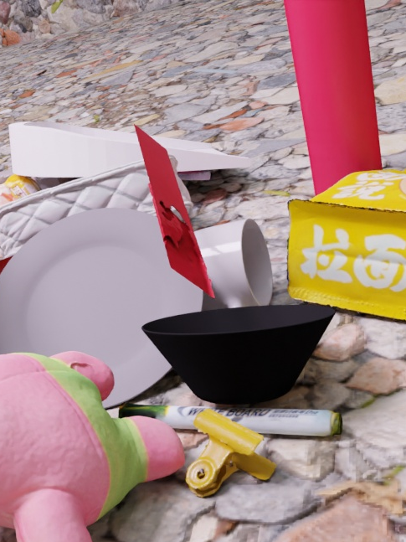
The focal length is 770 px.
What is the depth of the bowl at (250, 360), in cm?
50.3
